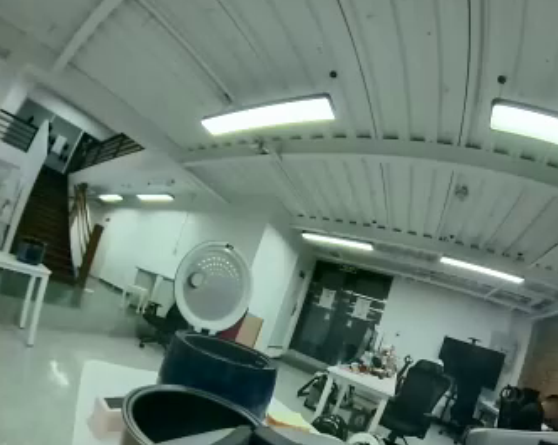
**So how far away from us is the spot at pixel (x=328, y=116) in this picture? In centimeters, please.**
roughly 184.1 cm

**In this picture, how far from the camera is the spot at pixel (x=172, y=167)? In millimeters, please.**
roughly 3761 mm

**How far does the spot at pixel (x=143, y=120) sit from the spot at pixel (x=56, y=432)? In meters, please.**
roughly 3.449 m

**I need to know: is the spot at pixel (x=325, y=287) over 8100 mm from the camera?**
no

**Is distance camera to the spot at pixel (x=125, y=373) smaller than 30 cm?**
no

